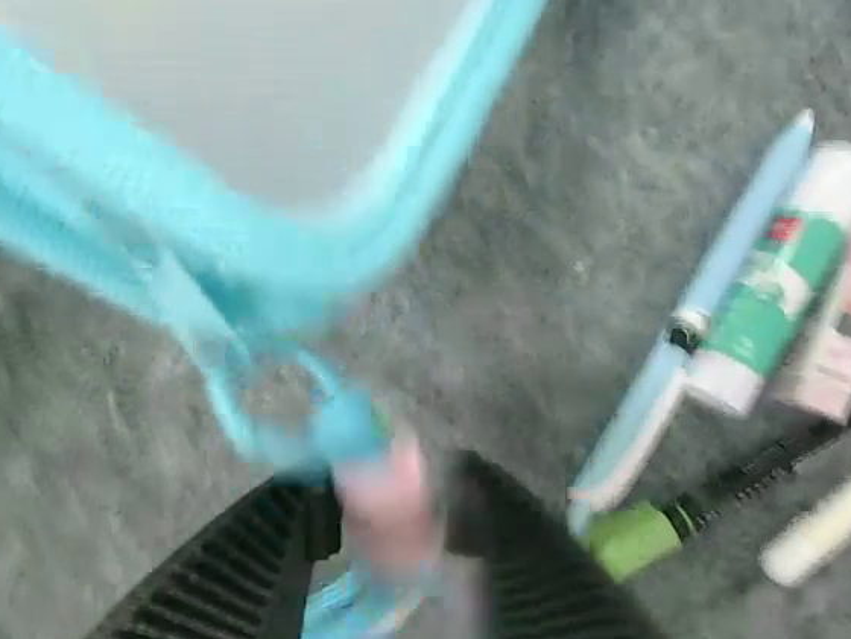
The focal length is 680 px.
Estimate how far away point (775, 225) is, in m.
0.198
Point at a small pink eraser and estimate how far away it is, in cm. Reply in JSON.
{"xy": [825, 371], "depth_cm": 19.9}
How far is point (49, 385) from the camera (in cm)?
19.1
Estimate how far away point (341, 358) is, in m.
0.197
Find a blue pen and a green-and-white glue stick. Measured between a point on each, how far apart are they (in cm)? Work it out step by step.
Blue pen: at (640, 422), depth ~ 20.0 cm
Green-and-white glue stick: at (795, 259), depth ~ 19.5 cm
Difference across the image ~ 6.3 cm
Depth difference = 20.0 - 19.5 = 0.5 cm
Total distance = sqrt(difference across the image**2 + depth difference**2) = sqrt(6.3**2 + 0.5**2) = 6.3 cm
